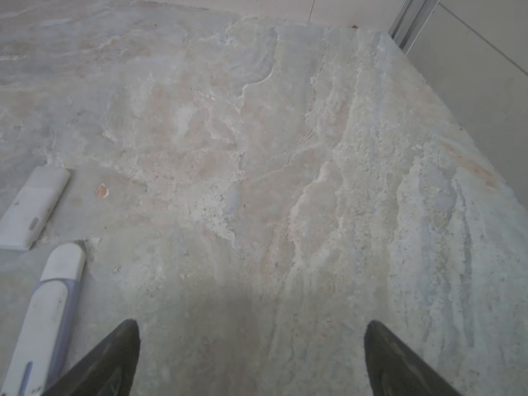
[request] What left-right and up-down translation of the end effector aligns it with the flat white usb drive at (30, 207), leaving depth alone, in centimetres? No need to be exact. Say it as you would aloud.
[reply] Left: fourteen centimetres / up: one centimetre
[request] Along the approach direction, how far is the flat white usb drive at (30, 207) past the fingertips, in centimetres? No need to be exact. Say it as you would aloud.
[reply] Seven centimetres
